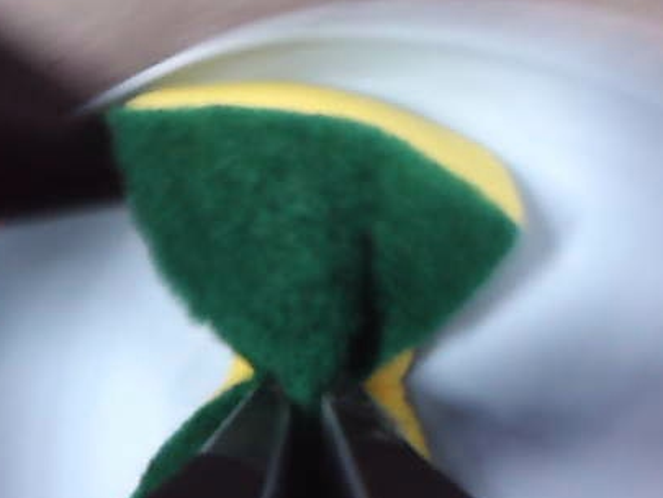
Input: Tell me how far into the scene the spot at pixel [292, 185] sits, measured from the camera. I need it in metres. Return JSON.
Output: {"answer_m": 0.160}
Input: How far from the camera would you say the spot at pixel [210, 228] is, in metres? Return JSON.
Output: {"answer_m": 0.158}
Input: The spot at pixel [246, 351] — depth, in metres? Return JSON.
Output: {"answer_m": 0.138}
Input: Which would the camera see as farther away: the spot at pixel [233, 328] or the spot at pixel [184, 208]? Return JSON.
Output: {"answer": "spot at pixel [184, 208]"}
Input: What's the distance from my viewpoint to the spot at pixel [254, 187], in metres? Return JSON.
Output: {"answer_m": 0.161}
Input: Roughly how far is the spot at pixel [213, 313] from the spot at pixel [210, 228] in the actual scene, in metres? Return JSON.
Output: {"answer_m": 0.021}
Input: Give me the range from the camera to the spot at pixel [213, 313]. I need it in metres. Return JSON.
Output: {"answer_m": 0.146}
